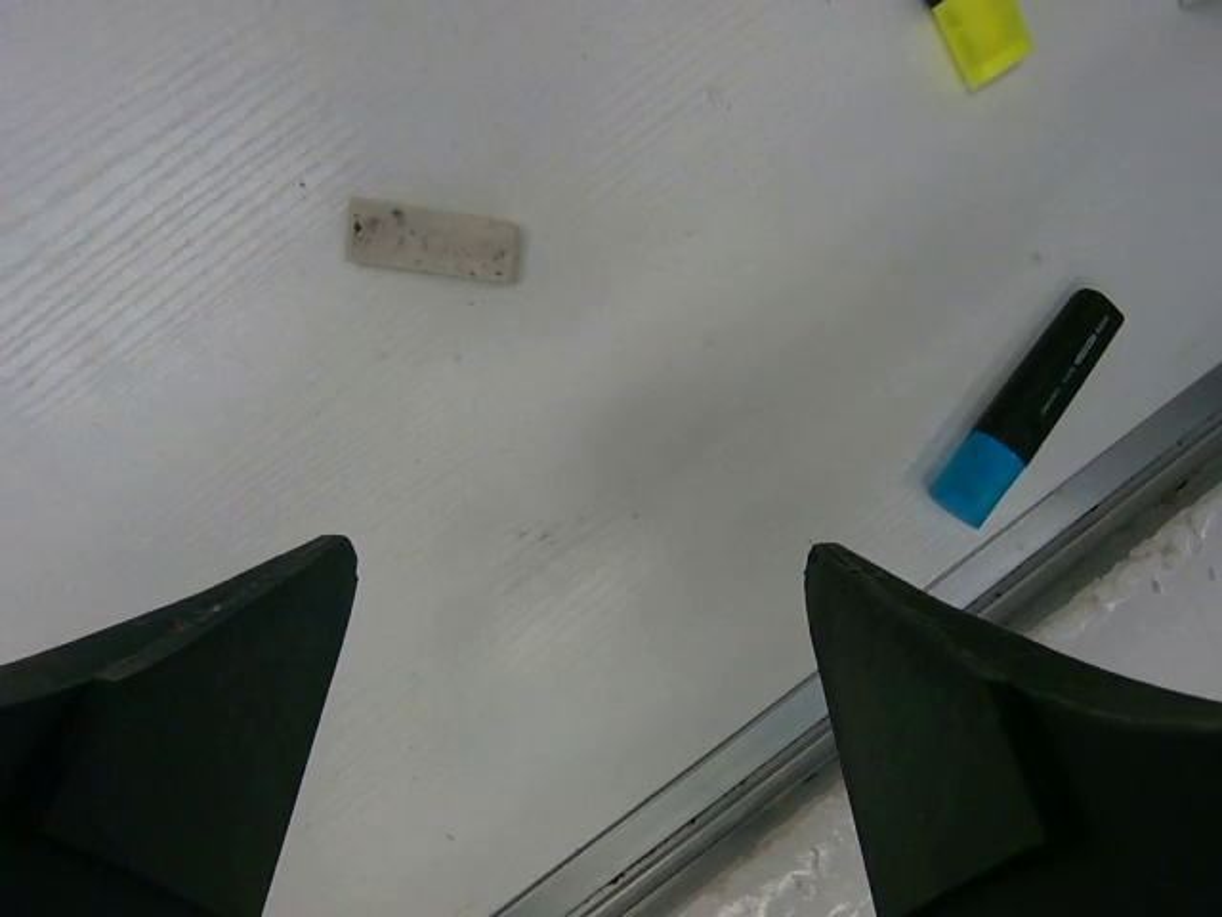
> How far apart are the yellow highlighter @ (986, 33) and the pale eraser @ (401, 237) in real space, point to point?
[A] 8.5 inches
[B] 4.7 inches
[A] 8.5 inches
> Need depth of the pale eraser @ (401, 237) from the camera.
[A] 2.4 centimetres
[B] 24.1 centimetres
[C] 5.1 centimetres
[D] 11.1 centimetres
[B] 24.1 centimetres
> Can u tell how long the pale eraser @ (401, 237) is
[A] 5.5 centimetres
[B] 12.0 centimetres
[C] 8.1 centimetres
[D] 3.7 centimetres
[A] 5.5 centimetres
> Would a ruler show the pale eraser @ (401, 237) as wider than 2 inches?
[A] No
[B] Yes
[A] No
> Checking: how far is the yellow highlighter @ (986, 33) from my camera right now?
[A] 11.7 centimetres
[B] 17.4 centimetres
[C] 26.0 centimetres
[C] 26.0 centimetres
